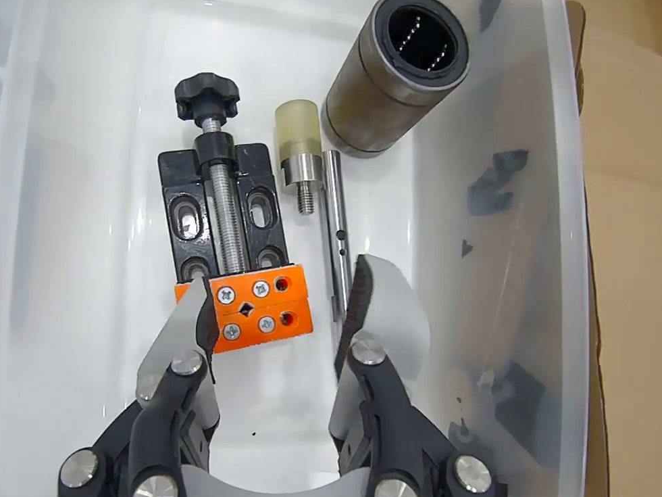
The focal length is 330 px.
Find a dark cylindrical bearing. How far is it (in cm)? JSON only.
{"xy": [397, 75], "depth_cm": 13.3}
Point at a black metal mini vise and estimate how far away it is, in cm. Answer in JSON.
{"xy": [228, 217], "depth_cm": 15.6}
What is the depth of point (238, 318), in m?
0.150
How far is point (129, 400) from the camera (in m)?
0.173
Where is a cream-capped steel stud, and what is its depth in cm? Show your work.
Location: (299, 149)
Edge pixels: (294, 100), (306, 214)
Apparent span = √((306 - 294)² + (214 - 100)²) = 115 px
Physical span ≈ 6.3 cm
Depth = focal length × physical span / apparent span = 330 × 6.3 / 115 = 18.1 cm
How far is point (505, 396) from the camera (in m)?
0.135
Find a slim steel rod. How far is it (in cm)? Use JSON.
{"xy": [336, 223], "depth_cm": 19.1}
